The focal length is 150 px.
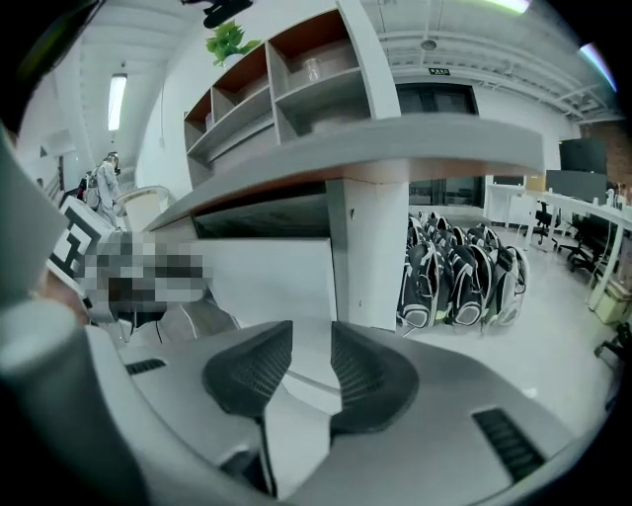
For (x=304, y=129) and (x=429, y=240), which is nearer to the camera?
(x=304, y=129)

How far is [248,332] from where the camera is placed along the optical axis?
80 millimetres

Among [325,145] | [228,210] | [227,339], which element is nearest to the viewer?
[325,145]

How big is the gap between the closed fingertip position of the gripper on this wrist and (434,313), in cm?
76.3

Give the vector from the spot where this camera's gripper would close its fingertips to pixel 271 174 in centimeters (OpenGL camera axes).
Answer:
(-0.9, 8.2, 5.5)

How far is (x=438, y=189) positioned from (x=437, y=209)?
0.39 metres

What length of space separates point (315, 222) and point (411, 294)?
69.2cm

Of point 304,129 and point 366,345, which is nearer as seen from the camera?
point 366,345

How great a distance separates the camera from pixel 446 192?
2176 millimetres

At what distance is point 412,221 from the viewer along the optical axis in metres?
1.11

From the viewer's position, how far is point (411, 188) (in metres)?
2.46

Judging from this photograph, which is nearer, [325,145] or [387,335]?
[325,145]

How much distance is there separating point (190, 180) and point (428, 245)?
48.34 inches

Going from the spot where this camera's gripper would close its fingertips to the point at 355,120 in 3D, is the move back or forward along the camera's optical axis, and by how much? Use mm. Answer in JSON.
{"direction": "forward", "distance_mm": 247}

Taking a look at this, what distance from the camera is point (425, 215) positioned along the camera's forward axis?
132.2cm

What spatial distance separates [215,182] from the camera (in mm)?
65

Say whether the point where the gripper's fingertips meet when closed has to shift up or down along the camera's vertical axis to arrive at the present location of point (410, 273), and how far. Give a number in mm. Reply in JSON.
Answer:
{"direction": "down", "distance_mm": 50}

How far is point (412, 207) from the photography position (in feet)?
8.18

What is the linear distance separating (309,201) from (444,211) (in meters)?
3.30

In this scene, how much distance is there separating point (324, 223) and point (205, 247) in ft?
0.43

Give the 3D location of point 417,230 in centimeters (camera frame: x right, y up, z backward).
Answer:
(69.5, 13.4, -89.6)

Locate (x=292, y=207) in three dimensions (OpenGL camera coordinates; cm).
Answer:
(-1.6, 3.2, -10.7)

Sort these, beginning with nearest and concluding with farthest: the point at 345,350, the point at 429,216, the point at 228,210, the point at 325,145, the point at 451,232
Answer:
the point at 325,145 < the point at 345,350 < the point at 228,210 < the point at 451,232 < the point at 429,216

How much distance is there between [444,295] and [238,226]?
0.82 m

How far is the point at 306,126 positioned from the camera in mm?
418

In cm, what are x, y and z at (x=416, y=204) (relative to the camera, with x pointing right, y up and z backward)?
(196.7, 90.0, -251.1)

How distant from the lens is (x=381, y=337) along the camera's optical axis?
7.7 centimetres
